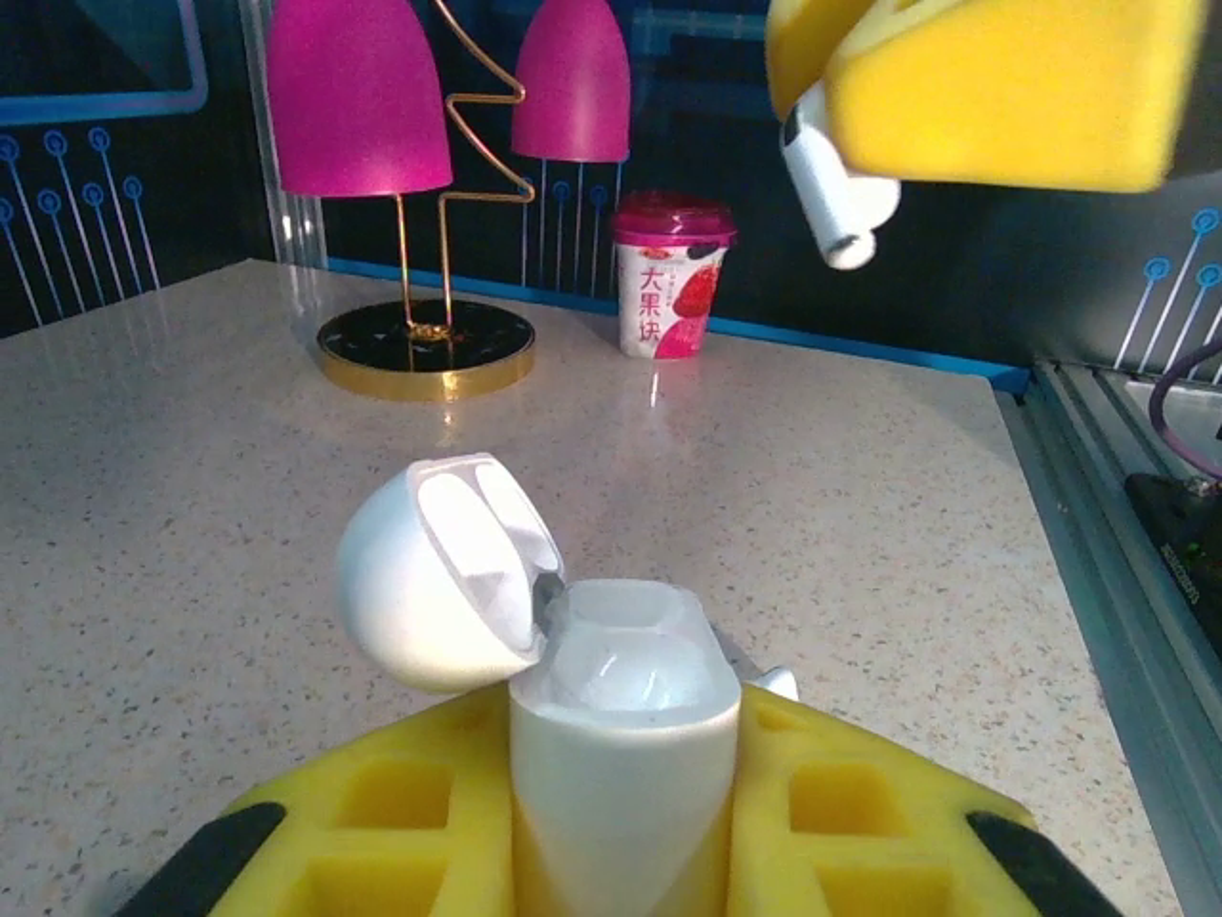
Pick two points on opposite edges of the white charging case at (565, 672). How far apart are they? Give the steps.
Physical size ≈ 4.2 cm
Opposite edges: (414, 465), (695, 851)
Apparent size = √((695 - 414)² + (851 - 465)²) = 477 px
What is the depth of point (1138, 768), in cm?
27.5
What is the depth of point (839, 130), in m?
0.09
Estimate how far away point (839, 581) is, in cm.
34.8
